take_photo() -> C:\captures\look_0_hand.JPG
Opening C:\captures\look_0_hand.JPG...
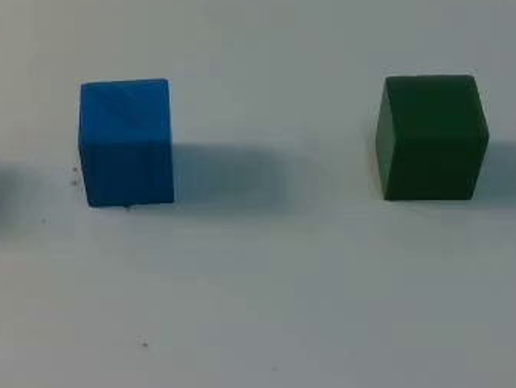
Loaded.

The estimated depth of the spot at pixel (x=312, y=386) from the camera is 17.7 in.
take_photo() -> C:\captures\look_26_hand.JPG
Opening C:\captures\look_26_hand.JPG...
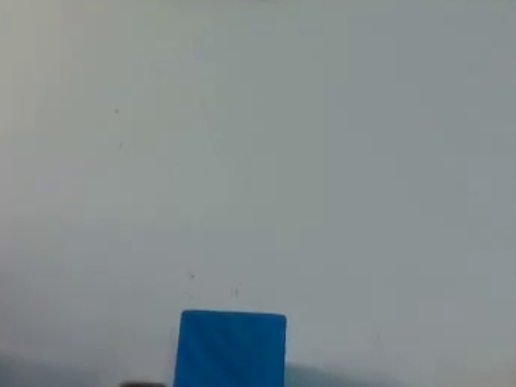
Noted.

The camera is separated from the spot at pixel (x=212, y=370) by 16.1 in.
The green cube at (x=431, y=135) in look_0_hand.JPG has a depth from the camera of 19.6 in.
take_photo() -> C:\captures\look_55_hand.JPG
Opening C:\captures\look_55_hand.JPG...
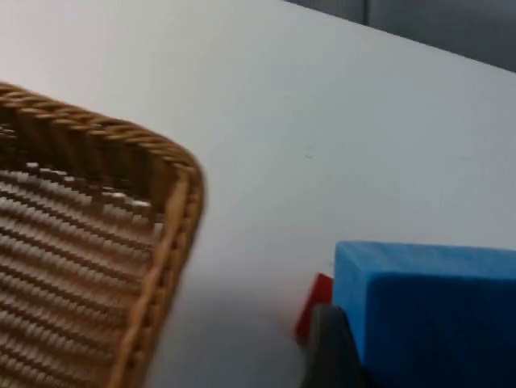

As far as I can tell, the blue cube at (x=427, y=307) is 3.7 in from the camera.
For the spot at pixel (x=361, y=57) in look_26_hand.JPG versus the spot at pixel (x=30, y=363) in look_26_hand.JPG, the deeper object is the spot at pixel (x=361, y=57) in look_26_hand.JPG.
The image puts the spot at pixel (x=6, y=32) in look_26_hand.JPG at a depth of 24.2 in.
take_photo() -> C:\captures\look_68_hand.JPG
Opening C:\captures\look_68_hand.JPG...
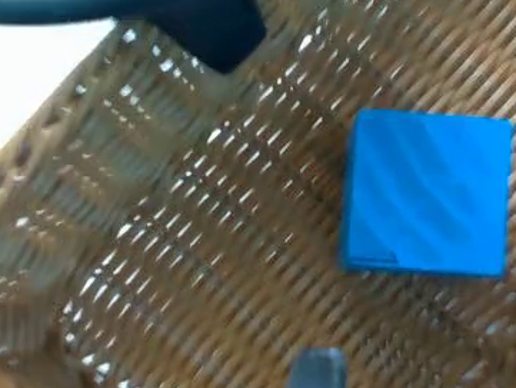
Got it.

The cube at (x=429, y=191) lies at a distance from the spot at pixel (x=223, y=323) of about 4.5 in.
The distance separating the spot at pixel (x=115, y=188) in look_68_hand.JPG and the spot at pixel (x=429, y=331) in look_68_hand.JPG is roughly 5.6 in.
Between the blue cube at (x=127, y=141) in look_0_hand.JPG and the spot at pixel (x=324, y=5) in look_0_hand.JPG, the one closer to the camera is the blue cube at (x=127, y=141) in look_0_hand.JPG.
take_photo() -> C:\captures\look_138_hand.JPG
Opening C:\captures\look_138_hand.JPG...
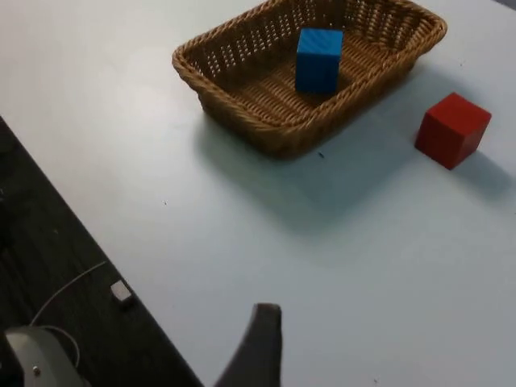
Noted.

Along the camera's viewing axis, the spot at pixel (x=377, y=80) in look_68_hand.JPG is 15.1 in out.
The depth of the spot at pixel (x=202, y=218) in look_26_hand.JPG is 20.6 in.
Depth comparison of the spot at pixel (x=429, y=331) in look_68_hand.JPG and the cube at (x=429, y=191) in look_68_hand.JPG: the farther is the spot at pixel (x=429, y=331) in look_68_hand.JPG.
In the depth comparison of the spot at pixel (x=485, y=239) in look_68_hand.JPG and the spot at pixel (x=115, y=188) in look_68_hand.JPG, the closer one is the spot at pixel (x=485, y=239) in look_68_hand.JPG.
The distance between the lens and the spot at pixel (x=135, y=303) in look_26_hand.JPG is 19.2 in.
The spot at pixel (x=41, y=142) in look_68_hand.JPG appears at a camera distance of 11.4 in.
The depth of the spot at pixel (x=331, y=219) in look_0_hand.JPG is 20.6 in.
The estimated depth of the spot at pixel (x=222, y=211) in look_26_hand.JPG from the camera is 20.8 in.
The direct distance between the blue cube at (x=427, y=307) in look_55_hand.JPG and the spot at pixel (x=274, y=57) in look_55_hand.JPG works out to 19.0 in.
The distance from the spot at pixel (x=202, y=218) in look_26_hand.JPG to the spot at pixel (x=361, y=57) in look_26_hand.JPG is 6.6 in.
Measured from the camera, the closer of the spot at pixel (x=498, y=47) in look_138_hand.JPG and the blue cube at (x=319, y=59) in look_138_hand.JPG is the blue cube at (x=319, y=59) in look_138_hand.JPG.
